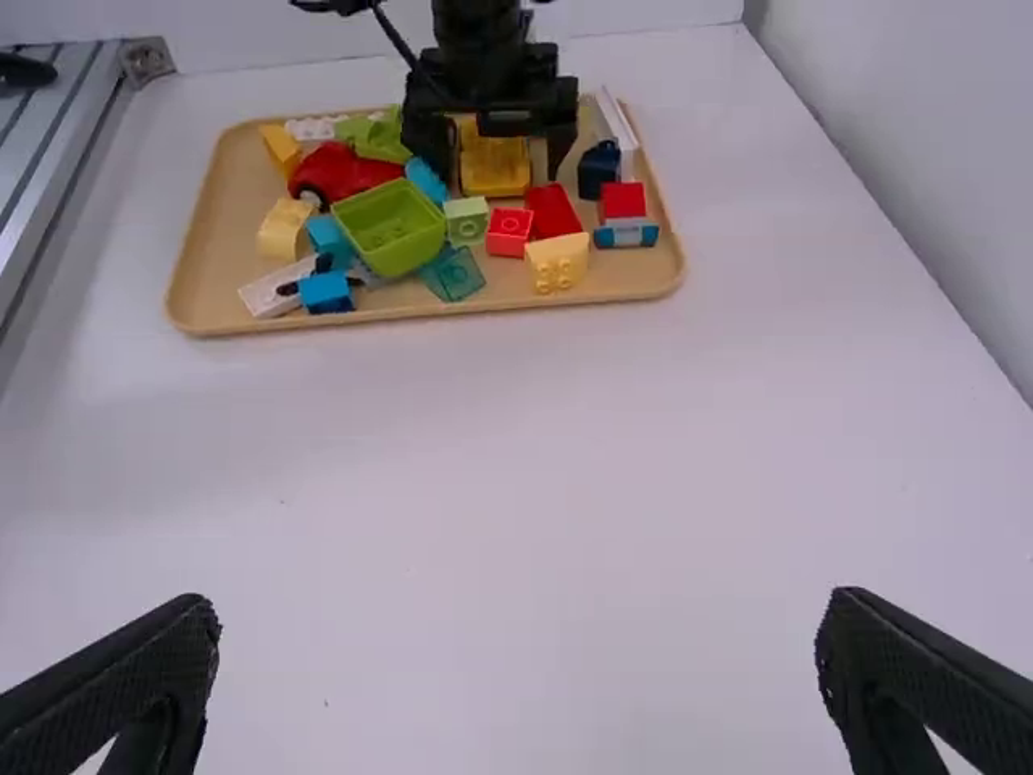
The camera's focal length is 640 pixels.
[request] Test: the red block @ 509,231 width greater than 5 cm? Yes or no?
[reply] no
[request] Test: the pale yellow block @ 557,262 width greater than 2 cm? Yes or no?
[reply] yes
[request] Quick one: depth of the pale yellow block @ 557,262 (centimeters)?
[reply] 44.3 cm
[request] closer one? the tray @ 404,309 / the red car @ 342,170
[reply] the tray
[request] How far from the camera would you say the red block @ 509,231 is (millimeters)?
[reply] 469 mm
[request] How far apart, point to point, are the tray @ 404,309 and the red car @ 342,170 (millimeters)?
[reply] 153 mm
